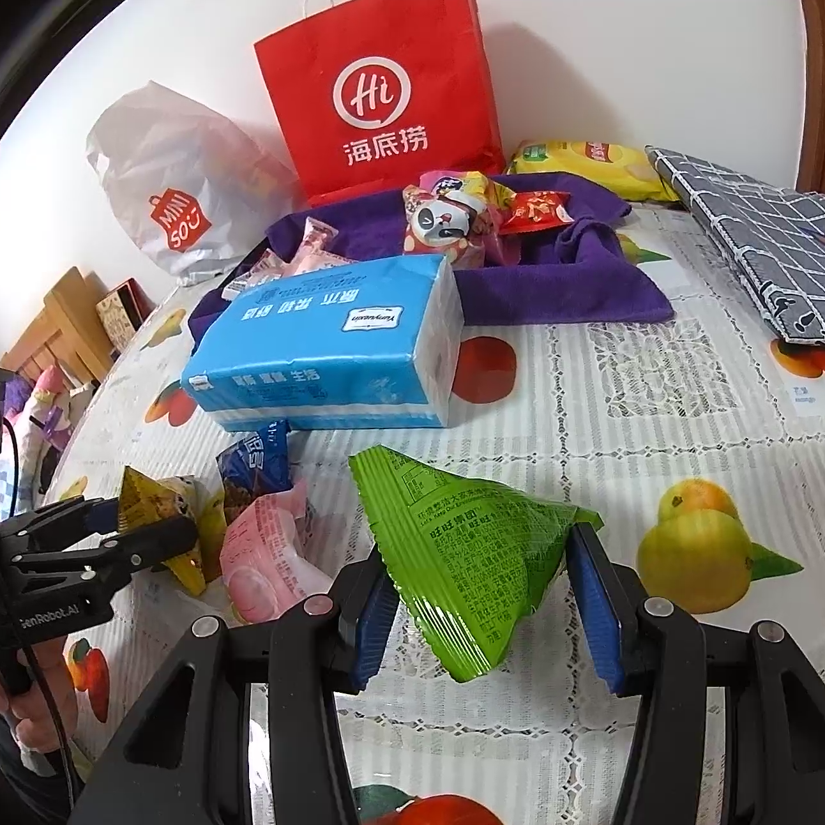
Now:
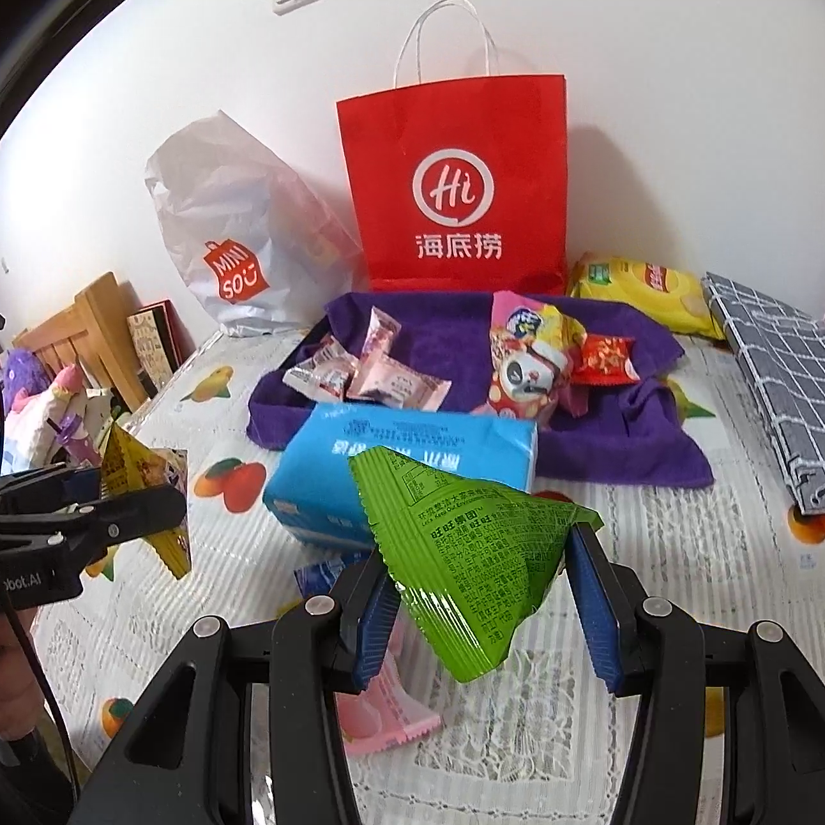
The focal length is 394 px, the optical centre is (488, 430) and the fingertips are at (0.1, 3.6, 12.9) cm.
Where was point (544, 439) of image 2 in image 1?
[465, 278]
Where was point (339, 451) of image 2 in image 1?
[248, 316]
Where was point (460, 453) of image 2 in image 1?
[359, 287]
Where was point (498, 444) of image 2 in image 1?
[401, 274]
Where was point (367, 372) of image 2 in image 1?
[296, 266]
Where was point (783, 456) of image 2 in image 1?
[754, 289]
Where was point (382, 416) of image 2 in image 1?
[293, 281]
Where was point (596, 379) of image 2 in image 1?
[526, 227]
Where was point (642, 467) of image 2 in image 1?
[585, 302]
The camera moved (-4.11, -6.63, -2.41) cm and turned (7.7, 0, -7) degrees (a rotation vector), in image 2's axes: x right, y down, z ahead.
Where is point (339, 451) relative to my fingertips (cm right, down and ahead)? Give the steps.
In image 1: (248, 316)
Lens distortion: too large to triangulate
Estimated depth: about 21.8 cm
Right of the camera: about -8.7 cm
Down from the camera: about 1.2 cm
From the fingertips = (right, down, depth) - fingertips = (-8.7, 1.2, 21.8) - (0.1, 3.6, 12.9) = (-8.8, -2.4, 8.9) cm
Is that point where the fingertips would close? no
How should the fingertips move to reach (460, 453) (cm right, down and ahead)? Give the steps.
In image 1: (359, 287)
Lens distortion: too large to triangulate
Estimated depth: about 21.3 cm
Right of the camera = (x - centre x) * depth / focal length = (460 - 488) * 21.3 / 394 = -1.5 cm
Down from the camera = (y - centre y) * depth / focal length = (453 - 430) * 21.3 / 394 = 1.2 cm
From the fingertips = (right, down, depth) - fingertips = (-1.5, 1.2, 21.3) - (0.1, 3.6, 12.9) = (-1.6, -2.4, 8.4) cm
Is that point where the fingertips would close? no
